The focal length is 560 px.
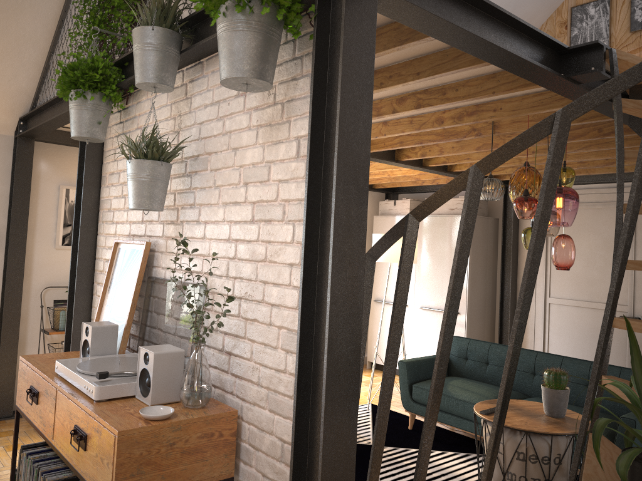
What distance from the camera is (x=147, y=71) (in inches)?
90.4

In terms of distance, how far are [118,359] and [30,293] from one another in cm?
302

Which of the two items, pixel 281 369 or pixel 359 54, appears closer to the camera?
pixel 359 54

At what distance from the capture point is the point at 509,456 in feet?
10.2

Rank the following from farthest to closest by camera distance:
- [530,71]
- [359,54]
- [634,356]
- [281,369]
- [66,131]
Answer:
[66,131], [530,71], [281,369], [359,54], [634,356]

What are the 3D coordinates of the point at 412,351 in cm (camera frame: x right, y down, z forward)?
(110, 163, 670)

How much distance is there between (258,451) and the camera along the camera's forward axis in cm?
191

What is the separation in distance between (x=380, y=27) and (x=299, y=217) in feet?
3.25

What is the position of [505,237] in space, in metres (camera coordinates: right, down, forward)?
(2.13, 0.23, 6.41)

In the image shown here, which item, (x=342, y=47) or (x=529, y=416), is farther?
(x=529, y=416)

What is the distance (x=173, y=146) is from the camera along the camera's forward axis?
245 centimetres

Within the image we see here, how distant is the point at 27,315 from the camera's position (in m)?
4.86

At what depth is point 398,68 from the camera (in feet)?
9.06

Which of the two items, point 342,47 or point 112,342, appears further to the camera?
point 112,342

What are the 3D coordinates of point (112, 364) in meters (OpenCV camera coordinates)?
(-0.85, 0.60, 2.26)

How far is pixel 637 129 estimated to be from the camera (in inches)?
108

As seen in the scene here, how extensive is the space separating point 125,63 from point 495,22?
1.86 metres

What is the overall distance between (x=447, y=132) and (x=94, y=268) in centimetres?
258

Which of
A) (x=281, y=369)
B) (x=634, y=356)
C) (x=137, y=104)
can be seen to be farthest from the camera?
(x=137, y=104)

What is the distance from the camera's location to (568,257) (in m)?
3.53

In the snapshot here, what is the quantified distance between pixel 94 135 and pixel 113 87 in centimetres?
27

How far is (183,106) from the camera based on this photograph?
100 inches

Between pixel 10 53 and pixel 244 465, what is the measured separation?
3731mm
